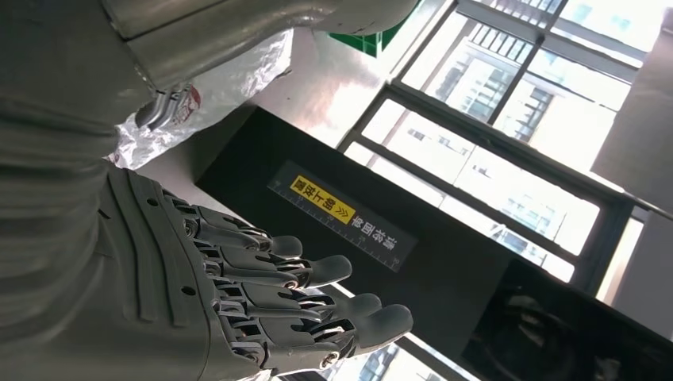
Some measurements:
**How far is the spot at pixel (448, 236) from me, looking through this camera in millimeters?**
413

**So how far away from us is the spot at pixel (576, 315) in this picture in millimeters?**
375

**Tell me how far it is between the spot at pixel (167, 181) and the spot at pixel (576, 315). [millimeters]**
500

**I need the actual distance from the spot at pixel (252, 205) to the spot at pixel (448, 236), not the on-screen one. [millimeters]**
251

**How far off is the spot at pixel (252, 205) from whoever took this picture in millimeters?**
450

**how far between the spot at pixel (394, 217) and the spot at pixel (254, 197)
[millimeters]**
185

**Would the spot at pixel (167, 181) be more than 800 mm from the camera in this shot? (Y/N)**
N

